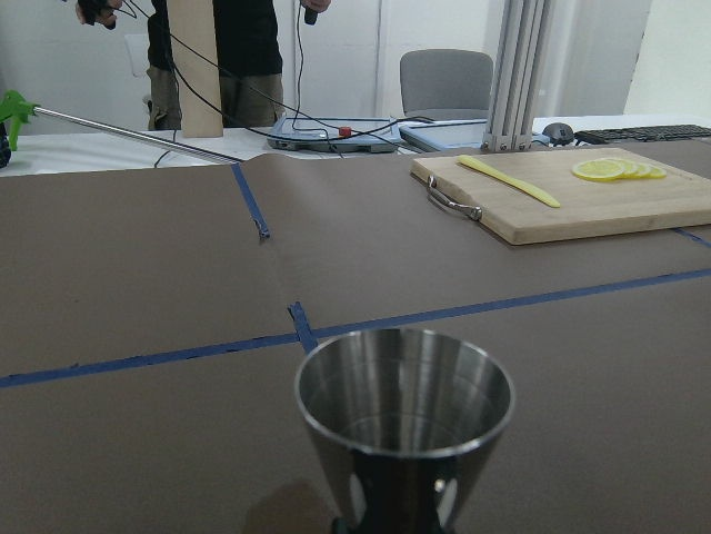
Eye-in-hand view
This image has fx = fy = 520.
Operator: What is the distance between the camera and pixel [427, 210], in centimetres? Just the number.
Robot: 54.5
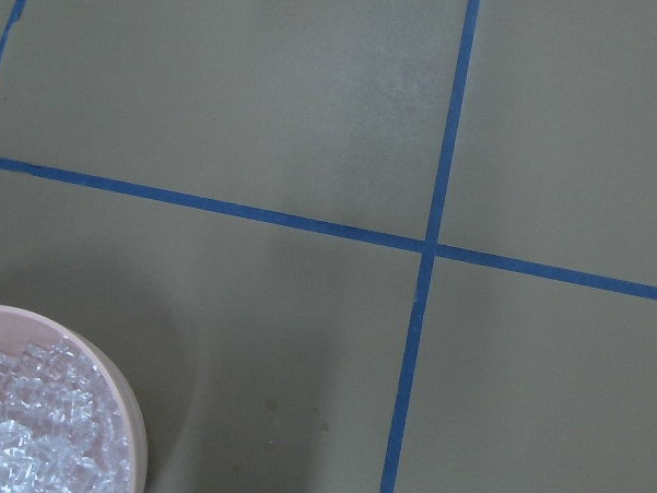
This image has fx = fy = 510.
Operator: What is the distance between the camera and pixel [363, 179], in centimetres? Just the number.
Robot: 41.6
